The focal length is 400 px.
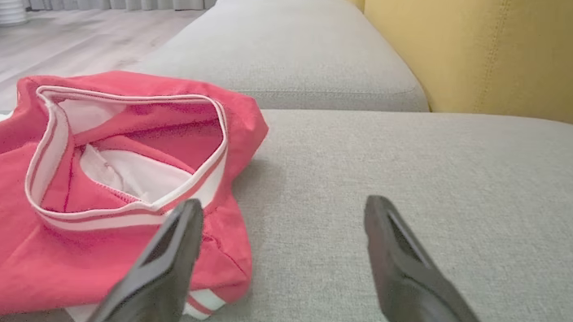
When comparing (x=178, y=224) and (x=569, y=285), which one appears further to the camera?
(x=569, y=285)

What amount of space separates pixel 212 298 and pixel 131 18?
11.774 ft

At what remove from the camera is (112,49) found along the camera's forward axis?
7.690ft

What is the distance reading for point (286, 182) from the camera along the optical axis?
0.32 m

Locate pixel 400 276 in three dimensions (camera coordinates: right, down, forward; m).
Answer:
(0.023, 0.024, 0.082)

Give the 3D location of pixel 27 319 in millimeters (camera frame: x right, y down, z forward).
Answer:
(-139, 85, 205)

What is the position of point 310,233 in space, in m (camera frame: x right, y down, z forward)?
(0.016, 0.049, 0.265)

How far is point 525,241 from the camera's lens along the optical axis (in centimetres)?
26.7

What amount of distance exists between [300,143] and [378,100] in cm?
34.7

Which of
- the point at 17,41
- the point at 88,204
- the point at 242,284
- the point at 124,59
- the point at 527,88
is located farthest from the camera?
the point at 17,41

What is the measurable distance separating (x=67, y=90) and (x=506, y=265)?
0.30m

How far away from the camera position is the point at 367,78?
0.71 metres

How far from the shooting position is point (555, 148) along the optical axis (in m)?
0.41

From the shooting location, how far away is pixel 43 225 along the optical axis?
0.738 ft

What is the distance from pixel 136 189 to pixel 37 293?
0.267ft

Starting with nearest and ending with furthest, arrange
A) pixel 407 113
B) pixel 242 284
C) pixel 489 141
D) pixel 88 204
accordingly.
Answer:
pixel 242 284
pixel 88 204
pixel 489 141
pixel 407 113

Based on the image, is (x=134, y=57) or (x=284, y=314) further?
(x=134, y=57)

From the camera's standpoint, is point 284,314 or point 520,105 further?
point 520,105

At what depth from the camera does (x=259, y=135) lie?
1.008 ft

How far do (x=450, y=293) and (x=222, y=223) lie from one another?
6.39 inches

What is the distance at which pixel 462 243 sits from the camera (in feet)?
0.86

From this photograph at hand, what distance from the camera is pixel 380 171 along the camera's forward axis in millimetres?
339

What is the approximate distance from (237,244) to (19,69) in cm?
227.2
